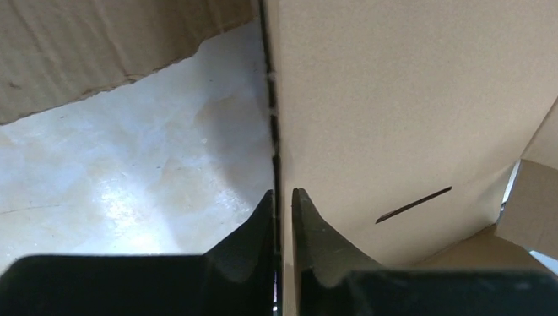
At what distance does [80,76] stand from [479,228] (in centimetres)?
31.1

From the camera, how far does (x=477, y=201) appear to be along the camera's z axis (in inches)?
10.67

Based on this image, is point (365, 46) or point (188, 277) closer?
point (188, 277)

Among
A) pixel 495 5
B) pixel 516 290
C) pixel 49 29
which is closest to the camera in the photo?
pixel 516 290

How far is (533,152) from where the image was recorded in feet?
0.81

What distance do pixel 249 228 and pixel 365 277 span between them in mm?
70

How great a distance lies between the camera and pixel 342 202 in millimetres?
211

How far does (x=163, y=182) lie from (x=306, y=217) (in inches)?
3.01

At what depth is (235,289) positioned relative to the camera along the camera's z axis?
42 millimetres

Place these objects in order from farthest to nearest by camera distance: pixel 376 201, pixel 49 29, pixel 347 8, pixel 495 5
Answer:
1. pixel 376 201
2. pixel 495 5
3. pixel 347 8
4. pixel 49 29

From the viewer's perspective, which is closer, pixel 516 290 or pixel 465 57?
pixel 516 290

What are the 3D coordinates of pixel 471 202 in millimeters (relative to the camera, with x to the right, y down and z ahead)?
(143, 33, 267)

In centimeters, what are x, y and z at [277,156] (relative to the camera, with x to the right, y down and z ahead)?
(-0.1, -0.1, 17.0)

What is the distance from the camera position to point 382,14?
0.450ft

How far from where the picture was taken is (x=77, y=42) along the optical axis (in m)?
0.11

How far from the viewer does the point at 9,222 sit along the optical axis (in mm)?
144

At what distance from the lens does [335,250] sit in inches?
3.33

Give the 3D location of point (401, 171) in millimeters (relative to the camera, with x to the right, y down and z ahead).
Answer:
(71, 8, 210)

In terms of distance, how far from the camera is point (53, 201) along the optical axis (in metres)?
0.14

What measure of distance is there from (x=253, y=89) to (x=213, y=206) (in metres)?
0.07

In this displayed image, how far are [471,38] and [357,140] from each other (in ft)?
0.23

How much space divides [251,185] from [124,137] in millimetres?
64
